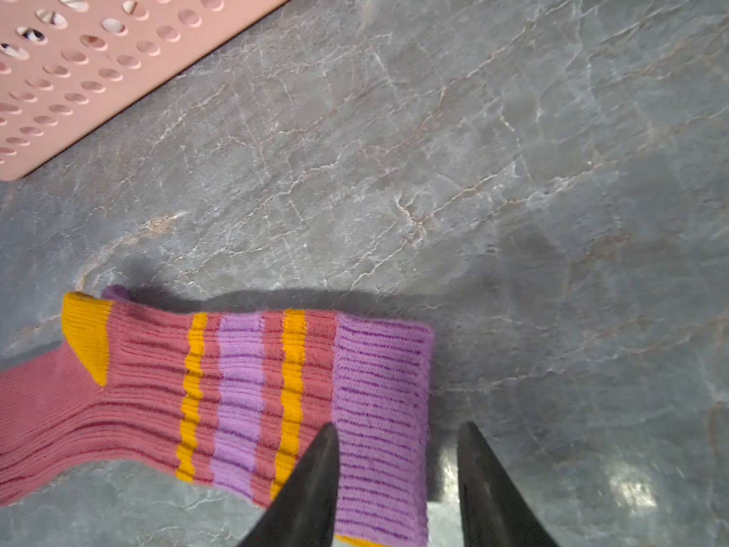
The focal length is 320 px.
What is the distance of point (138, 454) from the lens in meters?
0.183

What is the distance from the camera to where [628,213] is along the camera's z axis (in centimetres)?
10.4

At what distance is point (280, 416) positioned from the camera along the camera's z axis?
0.474 feet

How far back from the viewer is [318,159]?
157mm

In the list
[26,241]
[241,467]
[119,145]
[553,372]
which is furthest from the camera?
[26,241]

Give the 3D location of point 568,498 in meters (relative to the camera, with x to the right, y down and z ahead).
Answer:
(0.071, 0.073, 0.108)

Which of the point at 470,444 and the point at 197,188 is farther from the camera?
the point at 197,188

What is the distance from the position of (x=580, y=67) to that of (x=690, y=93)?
3.6 cm

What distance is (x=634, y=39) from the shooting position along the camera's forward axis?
0.105 m

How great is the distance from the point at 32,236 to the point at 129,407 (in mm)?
160

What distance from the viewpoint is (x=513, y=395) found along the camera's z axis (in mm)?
117

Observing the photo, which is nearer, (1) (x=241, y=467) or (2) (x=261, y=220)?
(1) (x=241, y=467)

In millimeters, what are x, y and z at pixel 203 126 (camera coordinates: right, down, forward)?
(-90, -79, 190)

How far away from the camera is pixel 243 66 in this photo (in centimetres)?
18.0

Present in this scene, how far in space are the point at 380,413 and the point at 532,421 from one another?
0.057 m

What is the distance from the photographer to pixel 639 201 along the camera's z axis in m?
0.102

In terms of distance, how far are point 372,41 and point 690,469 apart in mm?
197

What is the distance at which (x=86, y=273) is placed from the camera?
22.6cm

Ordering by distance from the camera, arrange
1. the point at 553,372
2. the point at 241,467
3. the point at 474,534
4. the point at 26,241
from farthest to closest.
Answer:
the point at 26,241 → the point at 241,467 → the point at 553,372 → the point at 474,534

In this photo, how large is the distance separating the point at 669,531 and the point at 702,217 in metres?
0.095

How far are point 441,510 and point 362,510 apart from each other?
3.1cm

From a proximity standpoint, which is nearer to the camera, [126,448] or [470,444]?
[470,444]

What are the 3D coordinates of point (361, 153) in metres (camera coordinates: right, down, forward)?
(0.000, -0.052, 0.148)
